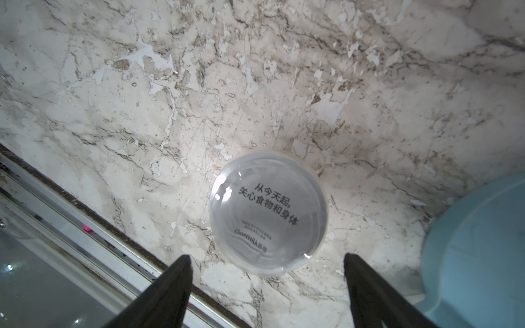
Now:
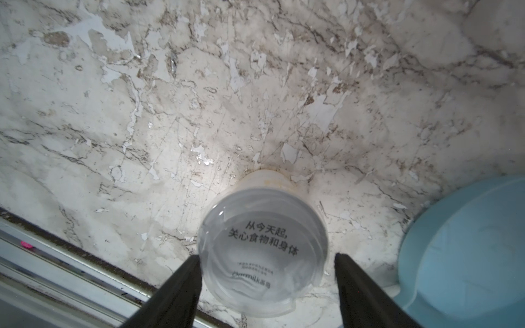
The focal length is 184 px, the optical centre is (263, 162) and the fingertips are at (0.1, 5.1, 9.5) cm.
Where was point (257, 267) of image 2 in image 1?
[258, 229]
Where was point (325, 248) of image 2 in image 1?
[323, 225]
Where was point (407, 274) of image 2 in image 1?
[430, 279]
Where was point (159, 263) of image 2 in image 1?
[184, 251]
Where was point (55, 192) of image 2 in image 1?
[110, 183]
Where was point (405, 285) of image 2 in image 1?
[429, 291]
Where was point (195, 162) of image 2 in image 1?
[217, 157]
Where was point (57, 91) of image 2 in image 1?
[118, 103]
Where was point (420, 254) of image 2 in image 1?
[440, 254]
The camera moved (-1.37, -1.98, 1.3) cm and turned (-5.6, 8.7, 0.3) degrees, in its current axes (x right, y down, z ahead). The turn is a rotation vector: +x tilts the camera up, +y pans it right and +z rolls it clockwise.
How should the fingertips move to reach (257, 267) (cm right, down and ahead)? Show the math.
Match in image 1: (258, 229)
Lens distortion: small
Without the rotation = (258, 229) rotated by (5.6, -8.7, -0.3) degrees = (231, 210)
Shift in y = 210 - 267 = -57 px
Pixels from centre = 210 - 162 = 48 px
Depth = (focal length * move down - pixels from centre * move ahead) / shift = (184 * (-1.98) - 48 * 1.3) / (-57) = (-364.32 - 62.4) / (-57) = -426.72 / (-57) = 7.5 cm
Right of the camera ~ -0.3 cm
Down from the camera ~ 4.0 cm
Offset = (right, down, depth) - fingertips = (-0.3, 4.0, 7.5) - (0.1, 5.1, 9.5) = (-0.4, -1.1, -2.0) cm
If I closed now, would that point be between the fingertips? no
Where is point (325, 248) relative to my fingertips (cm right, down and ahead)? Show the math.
Match in image 1: (323, 225)
Lens distortion: small
Without the rotation = (323, 225) rotated by (5.6, -8.7, -0.3) degrees = (292, 203)
Shift in y = 203 - 248 = -45 px
Pixels from centre = 203 - 162 = 41 px
Depth = (focal length * move down - pixels from centre * move ahead) / shift = (184 * (-1.98) - 41 * 1.3) / (-45) = (-364.32 - 53.3) / (-45) = -417.62 / (-45) = 9.3 cm
Right of the camera ~ 3.1 cm
Down from the camera ~ 4.0 cm
Offset = (right, down, depth) - fingertips = (3.1, 4.0, 9.3) - (0.1, 5.1, 9.5) = (3.0, -1.1, -0.2) cm
If I closed now, would that point be between the fingertips? maybe
